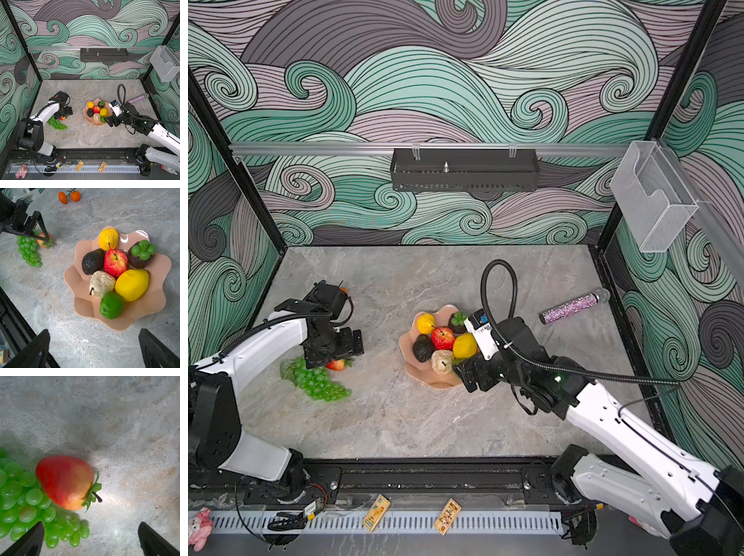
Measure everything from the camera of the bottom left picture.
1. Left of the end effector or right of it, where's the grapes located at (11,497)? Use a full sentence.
To line up with the grapes located at (11,497), the gripper must shift left.
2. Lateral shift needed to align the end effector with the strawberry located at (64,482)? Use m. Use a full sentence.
The left-right offset of the strawberry located at (64,482) with respect to the end effector is 0.025 m to the left.
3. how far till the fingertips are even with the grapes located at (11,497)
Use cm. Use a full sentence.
In the pointing direction, the distance still to close between the jaws and the grapes located at (11,497) is 2.0 cm.
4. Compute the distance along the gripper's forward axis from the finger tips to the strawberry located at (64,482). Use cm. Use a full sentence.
Counting only the direction the gripper points, the strawberry located at (64,482) is ahead of the jaw tips by 2.5 cm.
